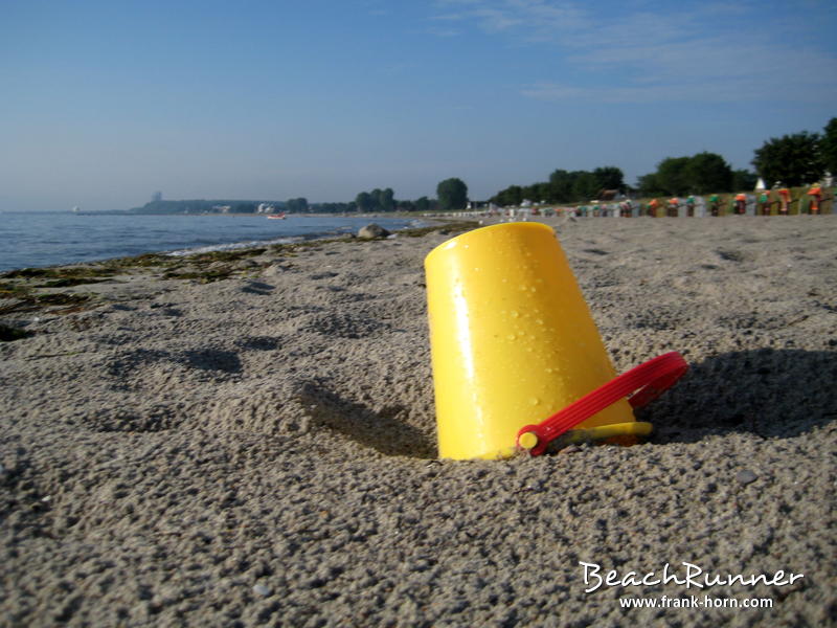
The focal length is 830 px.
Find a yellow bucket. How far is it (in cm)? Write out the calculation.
Pixel: (509, 340)
Edge pixels: (498, 225), (513, 453)
Span in the image = sqrt((513 - 498)^2 + (453 - 225)^2) = 228 px
Physical span: about 16.7 cm
Distance from the camera = focal length * physical span / span in the image = 830 * 16.7 / 228 = 60.8 cm
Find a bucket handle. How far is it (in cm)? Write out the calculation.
Pixel: (605, 397)
Edge pixels: (517, 443), (684, 361)
Span in the image = sqrt((684 - 517)^2 + (443 - 361)^2) = 186 px
Physical span: about 12.5 cm
Distance from the camera = focal length * physical span / span in the image = 830 * 12.5 / 186 = 55.8 cm
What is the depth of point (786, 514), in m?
0.462
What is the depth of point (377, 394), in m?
0.742
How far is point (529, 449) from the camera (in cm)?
55.8
